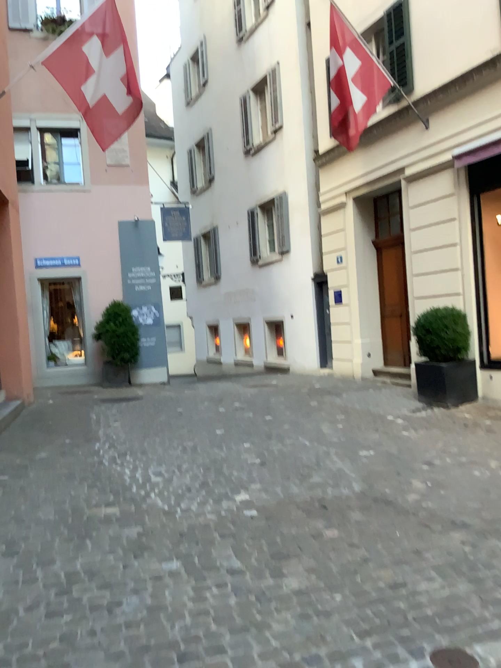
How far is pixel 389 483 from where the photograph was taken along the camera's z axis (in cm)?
451

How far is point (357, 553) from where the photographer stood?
3.18 m

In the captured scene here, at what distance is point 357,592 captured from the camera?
107 inches

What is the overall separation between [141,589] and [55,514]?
134cm

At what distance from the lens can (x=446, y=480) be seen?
14.9 ft

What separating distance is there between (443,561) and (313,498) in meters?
1.22

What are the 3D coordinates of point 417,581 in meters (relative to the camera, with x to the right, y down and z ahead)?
(0.86, 1.30, 2.84)

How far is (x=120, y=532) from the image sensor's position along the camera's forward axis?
11.3 ft

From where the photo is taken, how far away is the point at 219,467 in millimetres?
4992

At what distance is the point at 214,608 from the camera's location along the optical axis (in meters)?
2.54

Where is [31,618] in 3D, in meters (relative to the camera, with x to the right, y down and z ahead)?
(-0.96, 1.28, 2.45)

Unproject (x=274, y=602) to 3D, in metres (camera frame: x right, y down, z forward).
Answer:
(0.12, 1.29, 2.60)

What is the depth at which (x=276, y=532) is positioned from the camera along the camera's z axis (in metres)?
3.49

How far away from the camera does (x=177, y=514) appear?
3.80 metres
